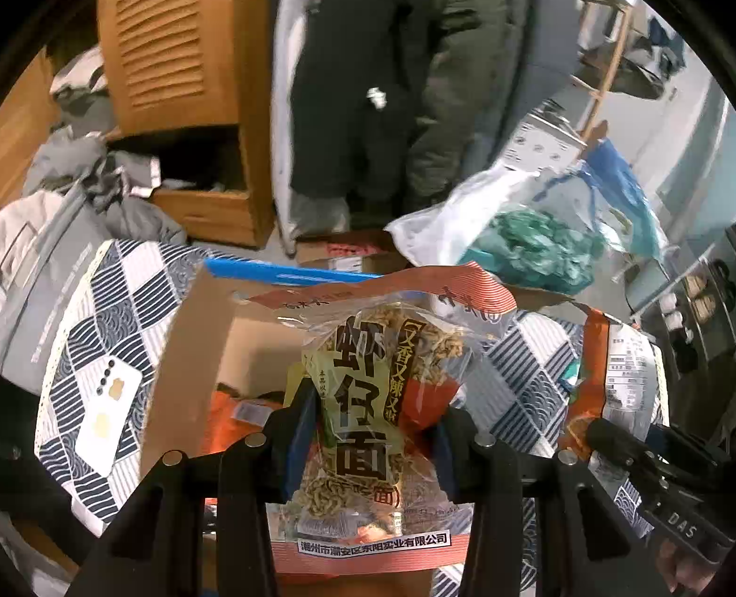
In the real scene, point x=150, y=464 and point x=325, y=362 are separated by 19.6cm, point to point.
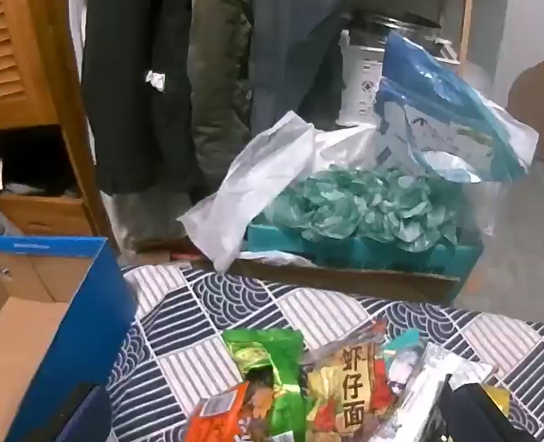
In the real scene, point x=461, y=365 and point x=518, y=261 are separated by 89.9cm, point to point.
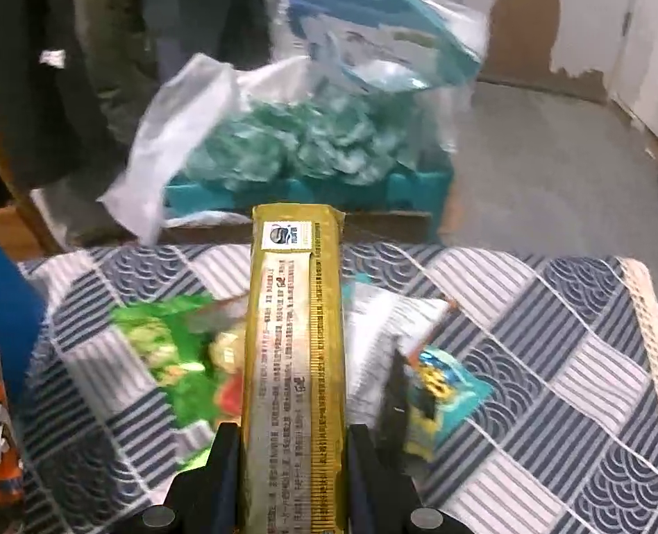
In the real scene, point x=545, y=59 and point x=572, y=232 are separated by 85.8cm, point to point.
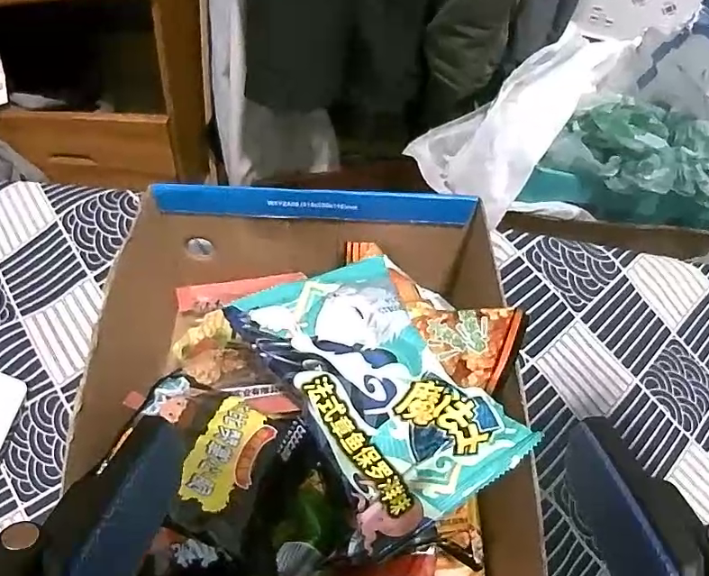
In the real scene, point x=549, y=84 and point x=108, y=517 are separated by 59.4cm, point to point.
